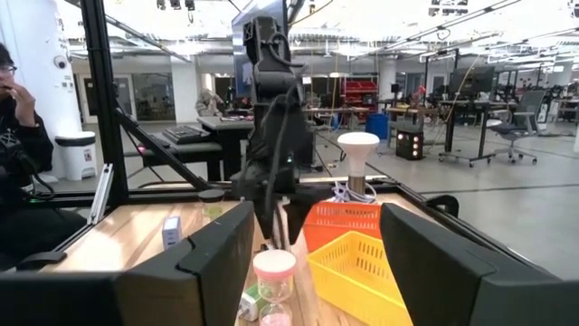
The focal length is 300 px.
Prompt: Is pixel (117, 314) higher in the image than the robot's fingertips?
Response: no

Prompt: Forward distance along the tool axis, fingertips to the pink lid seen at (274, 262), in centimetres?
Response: around 15 cm

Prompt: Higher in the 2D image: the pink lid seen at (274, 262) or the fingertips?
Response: the fingertips

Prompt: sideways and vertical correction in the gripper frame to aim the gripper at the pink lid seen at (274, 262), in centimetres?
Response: left 3 cm and down 14 cm

